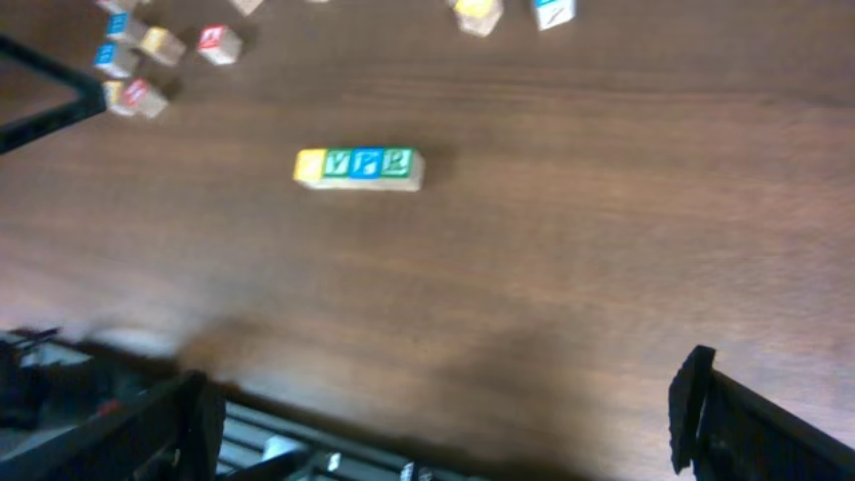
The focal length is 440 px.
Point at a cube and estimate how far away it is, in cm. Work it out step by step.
Position in the image: (366, 167)
Edges: (295, 169), (422, 169)
Size in the image = 422 − 295 = 127 px
Real size ≈ 12.7 cm
Distance from the camera = focal length × real size ÷ size in the image = 440 × 12.7 ÷ 127 = 44.0 cm
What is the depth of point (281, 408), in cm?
40.7
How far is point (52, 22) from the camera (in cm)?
68.4
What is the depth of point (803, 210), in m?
0.313
